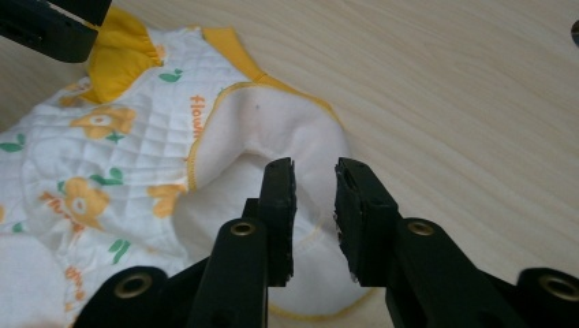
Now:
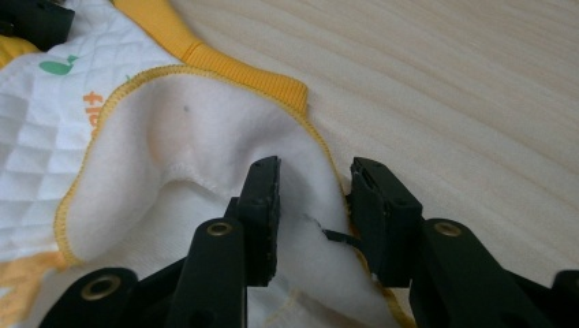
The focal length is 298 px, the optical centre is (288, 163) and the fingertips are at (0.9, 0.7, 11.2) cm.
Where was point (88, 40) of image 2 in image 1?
[188, 60]
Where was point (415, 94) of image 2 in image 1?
[394, 118]
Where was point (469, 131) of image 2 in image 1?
[427, 143]
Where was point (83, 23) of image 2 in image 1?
[184, 51]
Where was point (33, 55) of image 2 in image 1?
[154, 68]
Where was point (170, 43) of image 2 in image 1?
[246, 71]
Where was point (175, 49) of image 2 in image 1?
[249, 75]
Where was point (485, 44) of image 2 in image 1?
[441, 90]
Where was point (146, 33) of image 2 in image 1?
[231, 63]
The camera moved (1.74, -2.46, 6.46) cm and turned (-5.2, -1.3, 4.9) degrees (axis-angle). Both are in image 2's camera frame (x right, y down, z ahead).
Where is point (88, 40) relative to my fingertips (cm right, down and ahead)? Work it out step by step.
In image 1: (188, 60)
Lens distortion: small
With the camera's turn undone = (188, 60) rotated by (5.2, 1.3, -4.9) degrees = (182, 39)
Parallax in x = 182 - 88 = 94 px
Pixels from centre = 182 - 288 = -106 px
Depth = (focal length * move right - pixels from centre * move ahead) / parallax = (298 * 1.74 - (-106) * 6.46) / 94 = (518.52 - (-684.76)) / 94 = 1203.28 / 94 = 12.8 cm
Right of the camera: about -8.7 cm
Down from the camera: about -5.4 cm
Offset = (right, down, depth) - fingertips = (-8.7, -5.4, 12.8) - (0.9, 0.7, 11.2) = (-9.6, -6.1, 1.6) cm
Between the fingers? no
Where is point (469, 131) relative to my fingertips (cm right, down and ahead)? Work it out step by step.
In image 1: (427, 143)
Lens distortion: small
With the camera's turn undone = (427, 143) rotated by (5.2, 1.3, -4.9) degrees = (434, 103)
Parallax in x = 434 - 469 = -35 px
Pixels from centre = 434 - 288 = 146 px
Depth = (focal length * move right - pixels from centre * move ahead) / parallax = (298 * 1.74 - 146 * 6.46) / (-35) = (518.52 - 943.16) / (-35) = -424.64 / (-35) = 12.1 cm
Right of the camera = (x - centre x) * depth / focal length = (469 - 288) * 12.1 / 298 = 7.3 cm
Down from the camera = (y - centre y) * depth / focal length = (131 - 163) * 12.1 / 298 = -1.3 cm
Offset = (right, down, depth) - fingertips = (7.3, -1.3, 12.1) - (0.9, 0.7, 11.2) = (6.4, -2.0, 0.9) cm
Between the fingers? no
